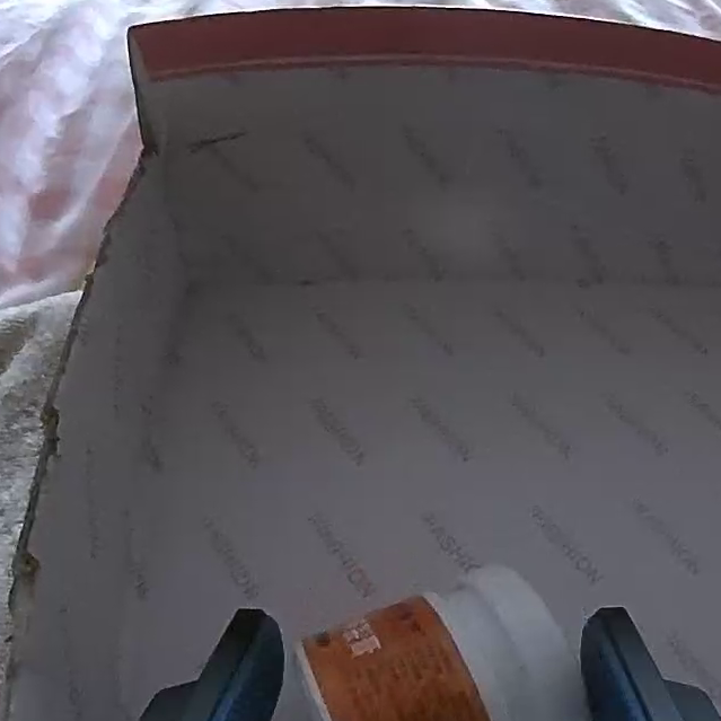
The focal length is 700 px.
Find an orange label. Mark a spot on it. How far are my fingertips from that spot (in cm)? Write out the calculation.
Where the fingertips would meet: at (437, 626), depth ~ 13.1 cm
Orange label: at (395, 683), depth ~ 9.3 cm
Ahead = object depth - fingertip depth = 9.3 - 13.1 = -3.8 cm
Right of the fingertips ~ -0.6 cm
Down from the fingertips ~ -0.2 cm
Straight-line distance = sqrt(ahead**2 + right**2 + down**2) = sqrt((-3.8)**2 + (-0.6)**2 + (-0.2)**2) = 3.9 cm
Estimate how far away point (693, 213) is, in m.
0.195
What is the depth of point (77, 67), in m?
0.299
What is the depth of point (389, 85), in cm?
15.6
